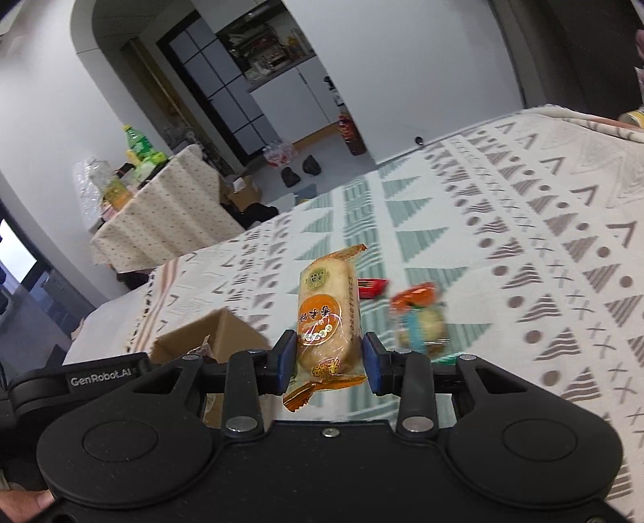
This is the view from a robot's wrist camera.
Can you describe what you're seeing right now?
Your black gripper is holding a wrapped snack above a bed, with a small table and a doorway to a kitchen area in the background.

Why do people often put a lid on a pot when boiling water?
To make it boil faster

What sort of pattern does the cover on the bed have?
It has rows of triangles, dots and other geometric shapes on a white background.

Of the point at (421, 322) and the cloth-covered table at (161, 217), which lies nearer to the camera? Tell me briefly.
Should be the point at (421, 322).

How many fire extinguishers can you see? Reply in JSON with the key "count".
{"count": 1}

